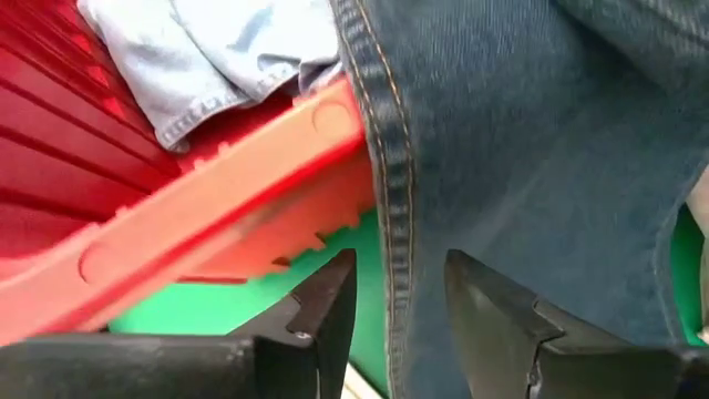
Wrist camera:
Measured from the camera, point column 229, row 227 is 3.5 inches away.
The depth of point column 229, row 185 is 3.3 inches.
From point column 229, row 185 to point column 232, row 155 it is 0.3 inches.
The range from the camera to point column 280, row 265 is 10.4 inches.
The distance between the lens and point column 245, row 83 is 10.5 inches.
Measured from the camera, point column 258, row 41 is 10.6 inches away.
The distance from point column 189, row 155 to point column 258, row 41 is 4.4 inches.
